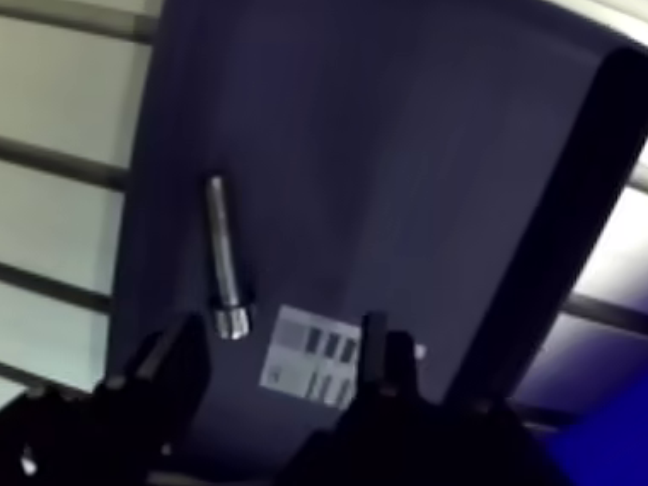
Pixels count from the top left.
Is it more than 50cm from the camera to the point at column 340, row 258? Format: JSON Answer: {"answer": false}
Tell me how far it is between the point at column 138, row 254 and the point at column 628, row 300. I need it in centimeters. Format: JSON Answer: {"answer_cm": 16.2}
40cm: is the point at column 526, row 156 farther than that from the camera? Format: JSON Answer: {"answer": false}
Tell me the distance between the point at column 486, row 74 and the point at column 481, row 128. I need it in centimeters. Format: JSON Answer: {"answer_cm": 1.6}
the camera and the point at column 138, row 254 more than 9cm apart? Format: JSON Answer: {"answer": true}
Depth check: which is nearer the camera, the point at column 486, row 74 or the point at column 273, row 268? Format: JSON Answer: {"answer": "point at column 486, row 74"}
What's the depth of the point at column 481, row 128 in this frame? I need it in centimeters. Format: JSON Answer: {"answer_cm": 17.9}
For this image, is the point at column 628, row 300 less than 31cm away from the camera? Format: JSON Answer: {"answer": true}
